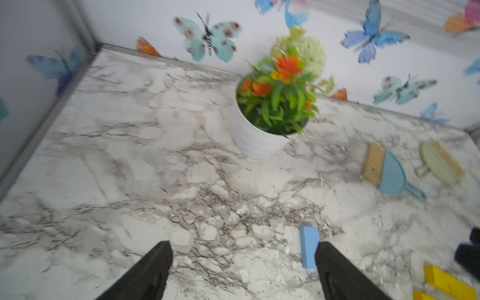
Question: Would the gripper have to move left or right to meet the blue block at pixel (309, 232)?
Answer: Right

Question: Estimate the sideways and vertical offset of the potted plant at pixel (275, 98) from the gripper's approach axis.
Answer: Right by 37 millimetres, up by 55 millimetres

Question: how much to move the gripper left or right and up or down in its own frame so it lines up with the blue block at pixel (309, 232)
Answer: Right by 117 millimetres, down by 162 millimetres

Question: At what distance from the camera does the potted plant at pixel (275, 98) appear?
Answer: Roughly 182 millimetres

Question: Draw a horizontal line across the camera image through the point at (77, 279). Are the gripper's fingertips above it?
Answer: Yes

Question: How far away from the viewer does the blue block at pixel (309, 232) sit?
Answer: Roughly 295 millimetres

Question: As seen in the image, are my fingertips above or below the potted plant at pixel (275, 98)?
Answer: Below

